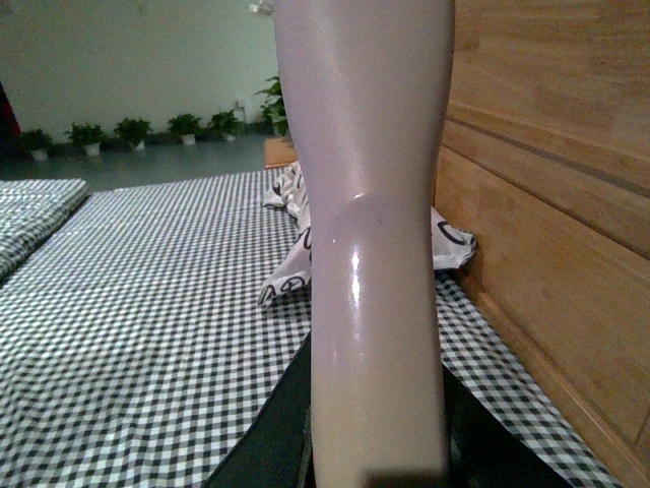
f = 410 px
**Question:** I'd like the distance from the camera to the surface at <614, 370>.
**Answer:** 44.7 cm

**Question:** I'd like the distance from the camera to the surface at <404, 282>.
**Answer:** 7.2 cm

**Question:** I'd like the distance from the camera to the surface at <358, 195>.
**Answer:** 7.7 cm

